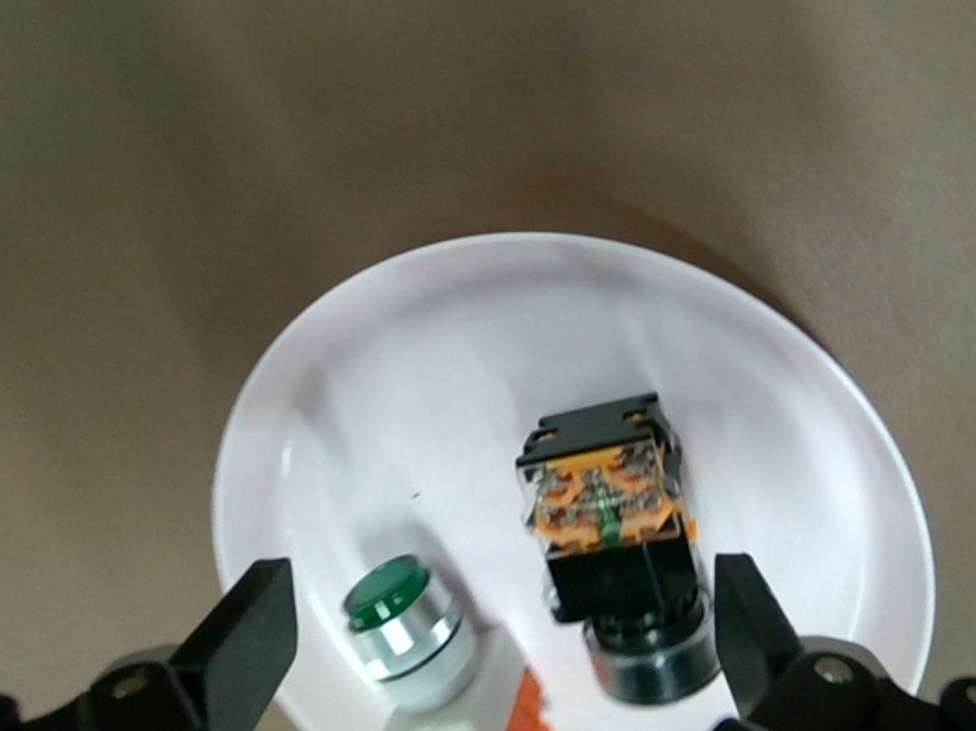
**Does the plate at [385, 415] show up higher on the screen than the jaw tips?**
Yep.

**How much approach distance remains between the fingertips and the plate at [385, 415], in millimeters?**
27 mm.

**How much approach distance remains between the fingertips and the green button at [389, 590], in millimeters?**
12 mm.

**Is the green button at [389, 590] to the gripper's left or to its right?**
Left.

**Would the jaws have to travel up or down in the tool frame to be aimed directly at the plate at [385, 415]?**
Up.

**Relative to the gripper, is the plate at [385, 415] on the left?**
Yep.

